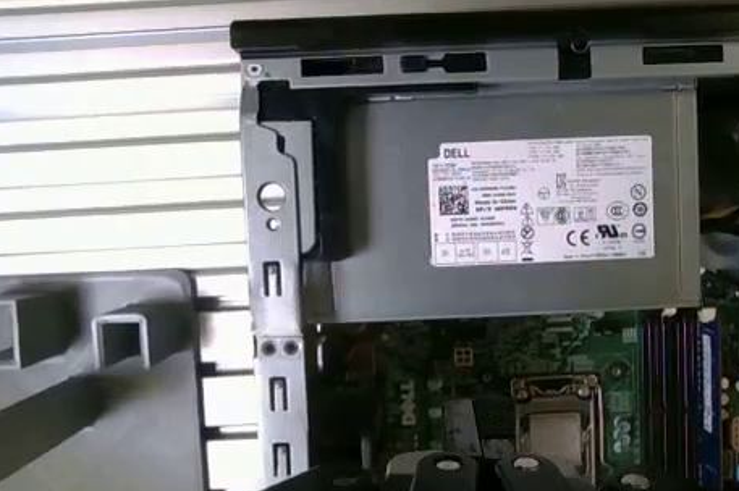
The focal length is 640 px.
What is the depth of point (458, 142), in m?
0.221
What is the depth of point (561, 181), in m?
0.222
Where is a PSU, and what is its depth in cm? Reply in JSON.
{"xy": [506, 205], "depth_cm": 22.2}
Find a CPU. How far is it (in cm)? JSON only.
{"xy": [555, 427], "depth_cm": 36.7}
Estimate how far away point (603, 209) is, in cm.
22.2
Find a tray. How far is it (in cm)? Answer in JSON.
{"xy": [159, 490], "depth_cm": 38.0}
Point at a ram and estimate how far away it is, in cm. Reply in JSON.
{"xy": [710, 407], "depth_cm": 34.5}
